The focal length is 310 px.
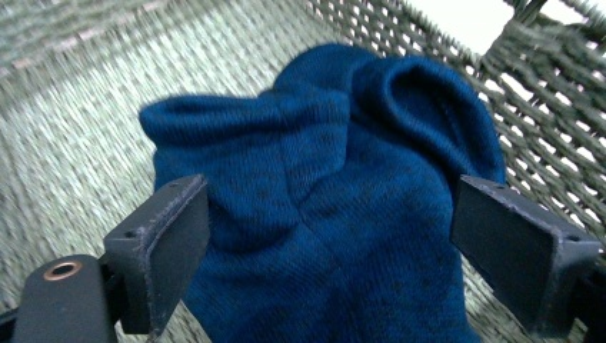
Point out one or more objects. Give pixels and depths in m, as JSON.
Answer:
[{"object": "cloth", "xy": [336, 165], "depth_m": 0.143}]

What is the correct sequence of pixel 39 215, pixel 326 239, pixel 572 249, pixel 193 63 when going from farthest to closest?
1. pixel 193 63
2. pixel 39 215
3. pixel 326 239
4. pixel 572 249

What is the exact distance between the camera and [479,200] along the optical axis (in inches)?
3.31

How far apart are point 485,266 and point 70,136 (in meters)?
0.26

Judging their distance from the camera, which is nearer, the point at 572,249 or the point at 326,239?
the point at 572,249

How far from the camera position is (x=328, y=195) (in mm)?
133

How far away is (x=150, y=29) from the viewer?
26.0 centimetres

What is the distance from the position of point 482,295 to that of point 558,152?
0.09 metres

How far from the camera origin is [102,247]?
0.624 feet

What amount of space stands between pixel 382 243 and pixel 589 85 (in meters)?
0.11

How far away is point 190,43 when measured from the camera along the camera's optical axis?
255 millimetres

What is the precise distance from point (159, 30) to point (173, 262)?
0.25 meters

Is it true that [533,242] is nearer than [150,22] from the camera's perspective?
Yes

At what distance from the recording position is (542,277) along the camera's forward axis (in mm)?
66

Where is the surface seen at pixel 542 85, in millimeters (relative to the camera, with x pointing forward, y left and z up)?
(144, -112, 41)

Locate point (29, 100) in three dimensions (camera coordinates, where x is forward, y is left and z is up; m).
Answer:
(0.233, 0.207, 0.054)

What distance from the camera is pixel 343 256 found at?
0.395ft

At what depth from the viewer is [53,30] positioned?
238 millimetres
